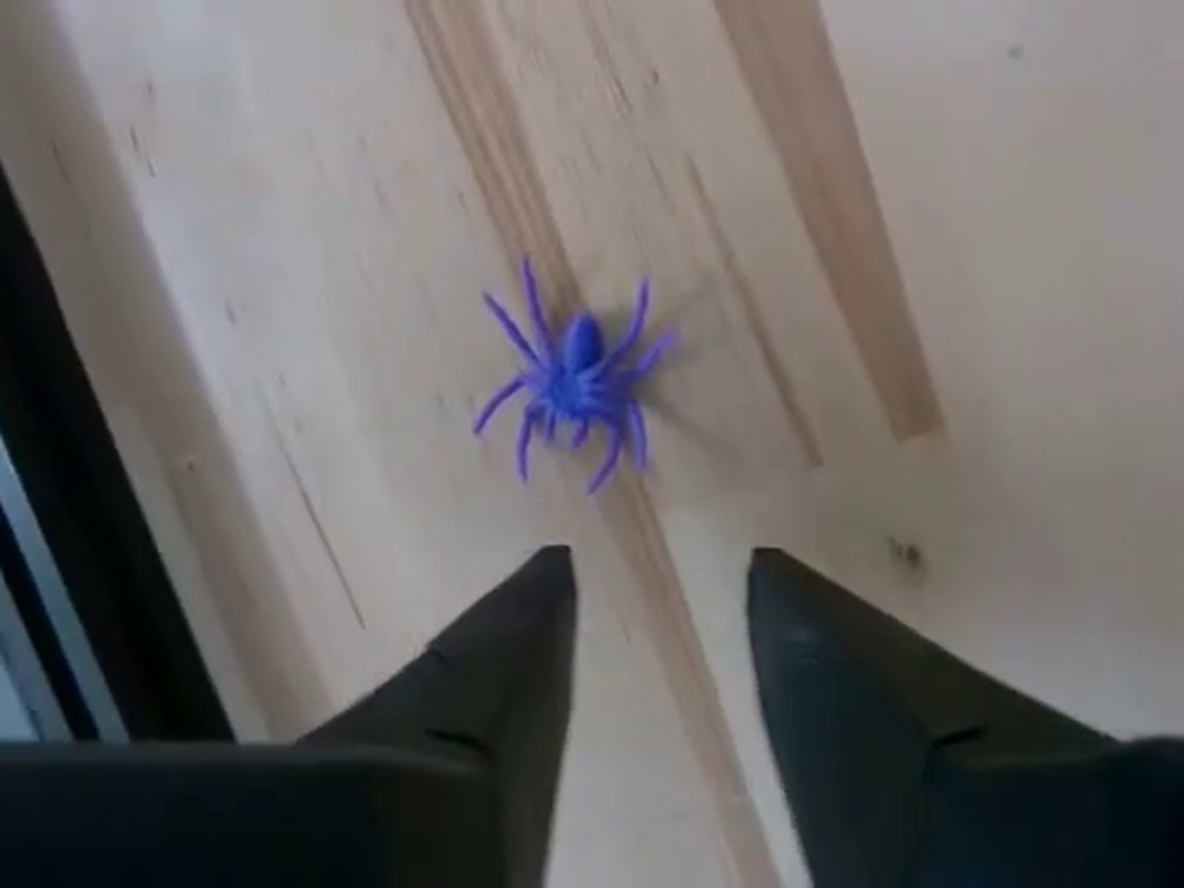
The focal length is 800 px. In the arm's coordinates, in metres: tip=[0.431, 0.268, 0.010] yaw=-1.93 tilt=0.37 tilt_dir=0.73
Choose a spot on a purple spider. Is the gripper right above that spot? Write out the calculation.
Purple spider: pixel (573, 378)
Spot straight below the gripper: (689, 564)
Offset right in the picture ≈ -0.017 m
Offset up in the picture ≈ 0.028 m
Picture right, in the arm's axes = (cos(yaw), sin(yaw)) = (cos(-1.93), sin(-1.93)) = (-0.352, -0.936)
Picture up, in the arm's axes = (-sin(yaw), cos(yaw)) = (0.936, -0.352)
Move = offset right · picture right + offset up · picture up = -0.017 · (-0.352, -0.936) + 0.028 · (0.936, -0.352) = (0.032, 0.006) m
Target = tip + move = (0.431, 0.268) + (0.032, 0.006) = (0.463, 0.274) m
Distance to move = √(0.032² + 0.006²) = 0.033 m
Lined up (within 0.02 m)? 0.033 ≥ 0.02, so no
